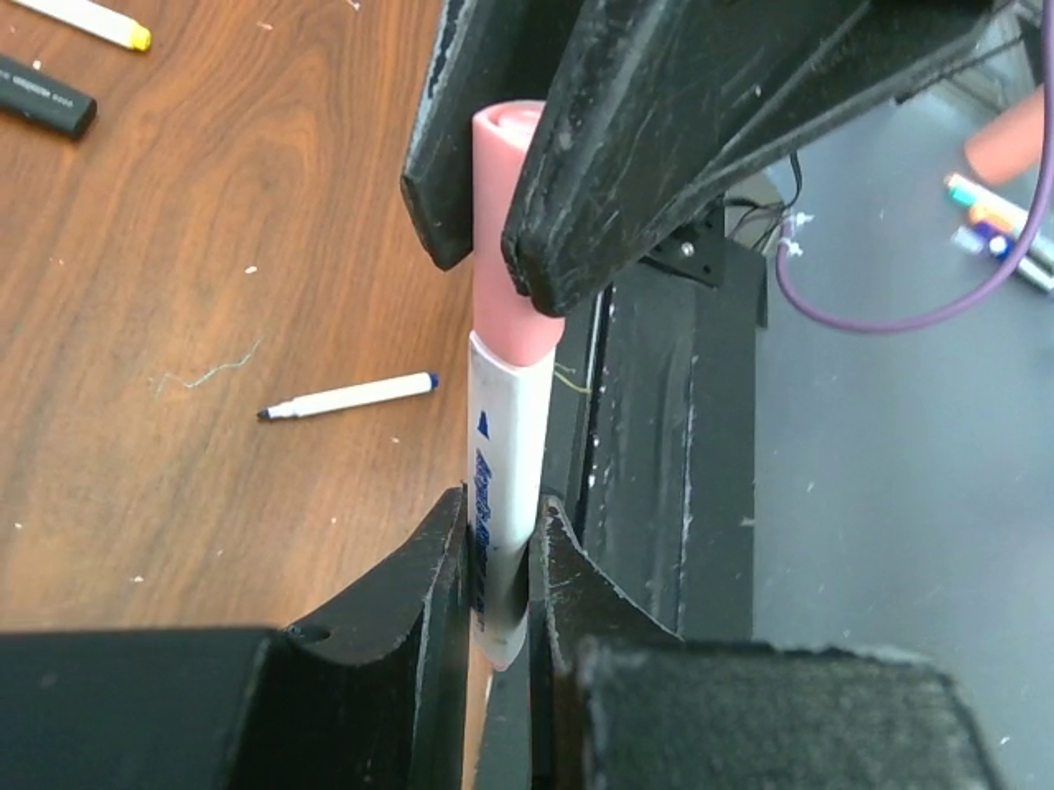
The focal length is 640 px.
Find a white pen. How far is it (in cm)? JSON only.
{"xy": [326, 402], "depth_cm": 30.4}
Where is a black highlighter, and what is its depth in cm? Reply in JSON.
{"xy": [35, 97], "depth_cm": 28.9}
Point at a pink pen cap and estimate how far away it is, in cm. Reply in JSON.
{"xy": [511, 328], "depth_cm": 8.7}
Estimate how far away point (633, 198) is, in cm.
7.1
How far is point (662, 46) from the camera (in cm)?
6.3
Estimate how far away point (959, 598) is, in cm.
44.1
